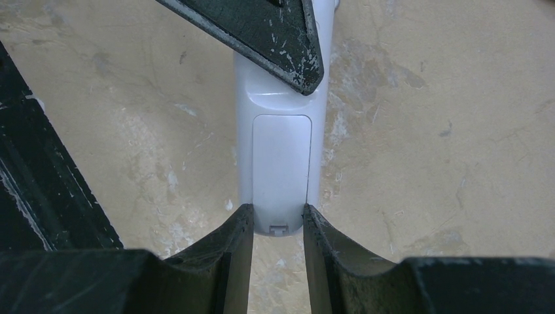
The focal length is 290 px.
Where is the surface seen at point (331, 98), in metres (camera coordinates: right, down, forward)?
(0.048, -0.061, 0.280)

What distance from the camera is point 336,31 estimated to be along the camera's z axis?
27.9 cm

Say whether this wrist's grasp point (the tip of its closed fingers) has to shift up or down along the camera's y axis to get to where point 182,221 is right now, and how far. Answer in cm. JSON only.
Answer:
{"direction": "down", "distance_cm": 3.3}

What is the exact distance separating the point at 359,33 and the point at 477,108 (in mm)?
143

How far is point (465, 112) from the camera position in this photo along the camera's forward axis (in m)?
0.287

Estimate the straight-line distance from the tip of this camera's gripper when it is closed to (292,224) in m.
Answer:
0.010

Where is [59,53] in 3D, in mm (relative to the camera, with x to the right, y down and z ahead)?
(-213, -103, 268)

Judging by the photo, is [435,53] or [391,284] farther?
[435,53]

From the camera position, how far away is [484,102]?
28.7 centimetres

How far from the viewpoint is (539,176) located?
0.956 feet

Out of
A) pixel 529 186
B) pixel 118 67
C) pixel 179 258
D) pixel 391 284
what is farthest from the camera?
pixel 529 186

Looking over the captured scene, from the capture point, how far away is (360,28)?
28.0 cm

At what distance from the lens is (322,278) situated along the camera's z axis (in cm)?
7.8

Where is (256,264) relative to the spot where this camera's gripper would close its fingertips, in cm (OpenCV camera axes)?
(-2.4, 7.6, 13.2)

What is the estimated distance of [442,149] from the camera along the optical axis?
11.27 inches

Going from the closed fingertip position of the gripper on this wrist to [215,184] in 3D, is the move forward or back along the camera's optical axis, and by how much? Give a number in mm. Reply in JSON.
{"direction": "forward", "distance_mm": 129}

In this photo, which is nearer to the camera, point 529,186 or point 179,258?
point 179,258

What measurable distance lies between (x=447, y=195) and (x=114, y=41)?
363mm

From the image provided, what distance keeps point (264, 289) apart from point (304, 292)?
3.9 cm

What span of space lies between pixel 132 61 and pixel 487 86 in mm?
355

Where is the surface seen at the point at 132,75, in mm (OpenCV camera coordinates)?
(-145, -82, 271)

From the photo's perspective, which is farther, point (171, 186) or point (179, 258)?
point (171, 186)

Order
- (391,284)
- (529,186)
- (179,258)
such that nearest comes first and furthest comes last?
(391,284), (179,258), (529,186)

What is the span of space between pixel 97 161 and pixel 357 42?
279 mm

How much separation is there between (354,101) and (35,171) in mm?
317

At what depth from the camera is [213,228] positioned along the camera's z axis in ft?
0.911

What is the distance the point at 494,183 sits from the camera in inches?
11.39
